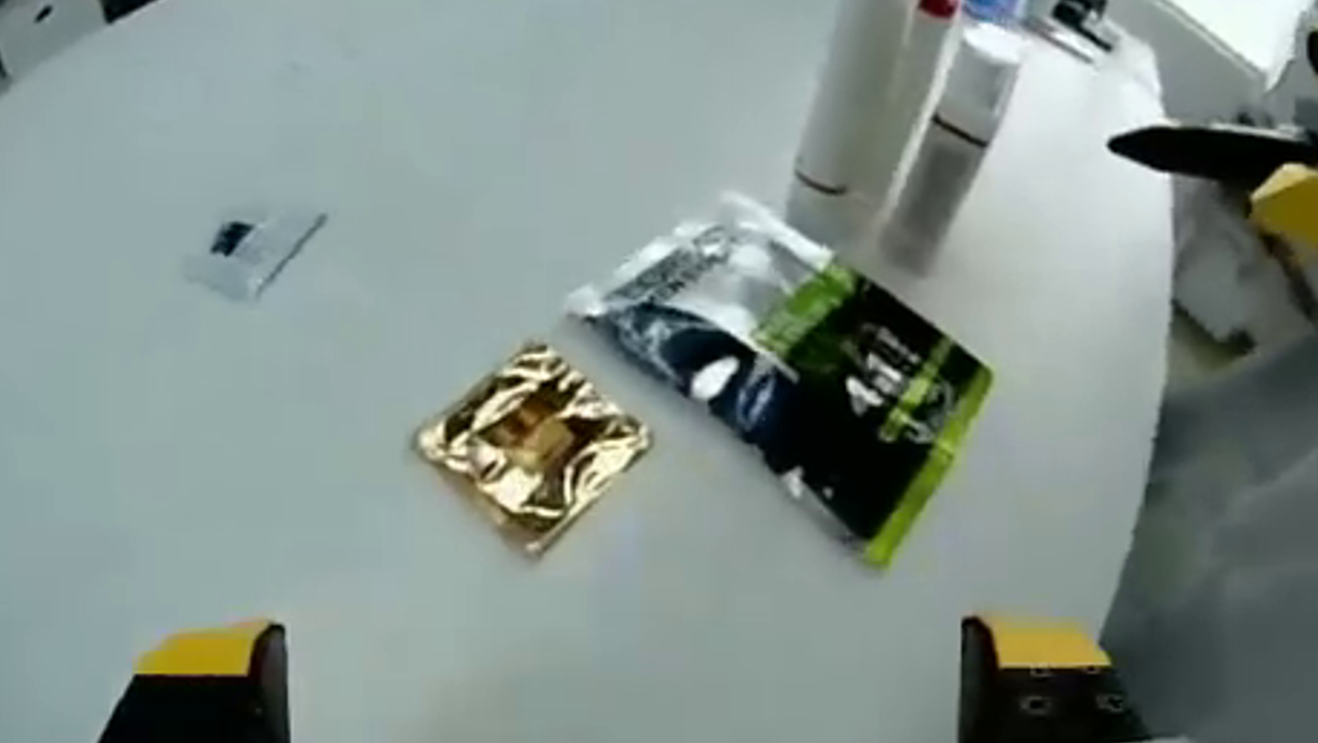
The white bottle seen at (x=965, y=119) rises 0.121 m from the tabletop.
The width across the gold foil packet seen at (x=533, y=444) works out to 0.060 m.
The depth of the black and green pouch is 0.222 m.
